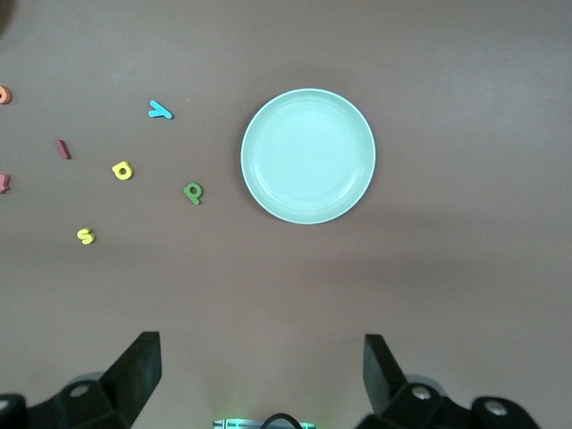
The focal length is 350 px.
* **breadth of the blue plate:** 19.7 cm.
